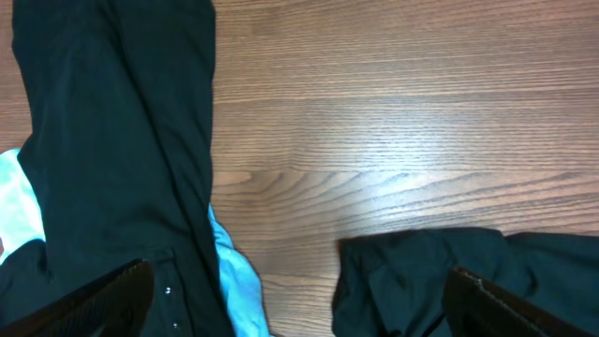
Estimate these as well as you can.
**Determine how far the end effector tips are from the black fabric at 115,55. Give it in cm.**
Distance from the claw tips to the black fabric at 115,55 is estimated at 39.6 centimeters.

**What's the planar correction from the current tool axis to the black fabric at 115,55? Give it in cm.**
The alignment correction needed for the black fabric at 115,55 in the tool frame is 22.8 centimeters to the left and 3.5 centimeters up.

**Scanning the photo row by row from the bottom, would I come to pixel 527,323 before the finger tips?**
Yes.

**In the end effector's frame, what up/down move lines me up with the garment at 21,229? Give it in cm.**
For the arm to point straight at the garment at 21,229, its up/down shift in the gripper's own frame is 15.7 centimeters down.

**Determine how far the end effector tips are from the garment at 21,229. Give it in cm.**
Distance from the claw tips to the garment at 21,229 is estimated at 43.9 centimeters.

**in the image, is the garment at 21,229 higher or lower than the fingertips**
The garment at 21,229 is higher in the image.

